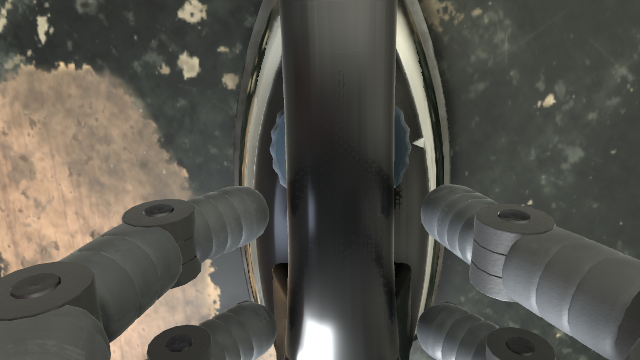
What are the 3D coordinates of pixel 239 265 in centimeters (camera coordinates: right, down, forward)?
(-4.3, 4.5, 24.9)

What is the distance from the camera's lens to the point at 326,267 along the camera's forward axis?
0.127 m

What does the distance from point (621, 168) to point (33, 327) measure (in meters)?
0.249

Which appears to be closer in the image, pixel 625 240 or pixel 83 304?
pixel 83 304

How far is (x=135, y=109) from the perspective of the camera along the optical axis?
0.231 meters

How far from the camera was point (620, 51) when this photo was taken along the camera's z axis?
0.215 metres

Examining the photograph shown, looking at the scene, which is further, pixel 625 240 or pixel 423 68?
pixel 625 240

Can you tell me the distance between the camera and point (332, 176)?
0.120 m

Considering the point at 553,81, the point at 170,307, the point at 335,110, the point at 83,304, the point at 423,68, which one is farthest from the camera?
the point at 170,307

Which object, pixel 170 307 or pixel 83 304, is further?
pixel 170 307

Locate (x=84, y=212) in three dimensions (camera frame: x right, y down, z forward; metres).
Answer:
(-0.123, 0.017, 0.246)

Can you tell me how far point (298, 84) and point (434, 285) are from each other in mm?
150

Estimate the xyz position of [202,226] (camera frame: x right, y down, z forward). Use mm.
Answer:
(-27, 11, 110)

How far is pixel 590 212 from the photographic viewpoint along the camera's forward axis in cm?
23.4

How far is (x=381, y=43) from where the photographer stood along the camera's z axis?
0.114 meters

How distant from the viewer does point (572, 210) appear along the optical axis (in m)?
0.234

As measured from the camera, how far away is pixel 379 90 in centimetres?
11.6

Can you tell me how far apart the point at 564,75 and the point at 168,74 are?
18.7 cm

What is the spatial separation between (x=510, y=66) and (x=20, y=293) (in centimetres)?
21.0

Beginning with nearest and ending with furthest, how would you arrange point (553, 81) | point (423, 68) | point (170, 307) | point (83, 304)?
point (83, 304), point (423, 68), point (553, 81), point (170, 307)

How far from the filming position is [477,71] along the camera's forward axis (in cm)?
22.0

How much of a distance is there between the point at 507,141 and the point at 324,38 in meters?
0.146

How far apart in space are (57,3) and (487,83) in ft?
0.673
